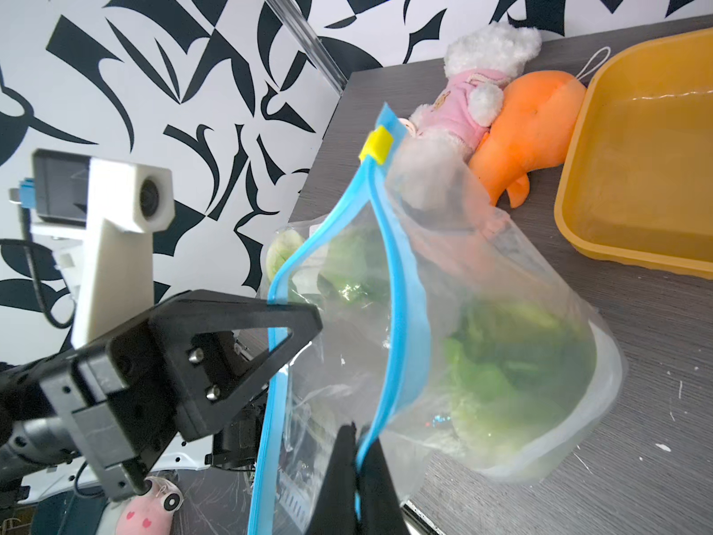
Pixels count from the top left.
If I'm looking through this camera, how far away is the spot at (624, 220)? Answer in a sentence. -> The spot at (624, 220) appears at a camera distance of 35.3 centimetres.
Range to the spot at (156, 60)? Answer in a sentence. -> The picture puts the spot at (156, 60) at a depth of 55.4 centimetres.
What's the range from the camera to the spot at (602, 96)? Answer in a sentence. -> Seen from the camera, the spot at (602, 96) lies at a depth of 36.6 centimetres.
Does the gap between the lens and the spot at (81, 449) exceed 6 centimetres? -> yes
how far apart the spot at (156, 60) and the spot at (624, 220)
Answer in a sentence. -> A string stretched from the spot at (156, 60) to the spot at (624, 220) would measure 77.3 centimetres.
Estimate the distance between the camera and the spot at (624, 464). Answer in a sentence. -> The camera depth at the spot at (624, 464) is 29.8 centimetres.
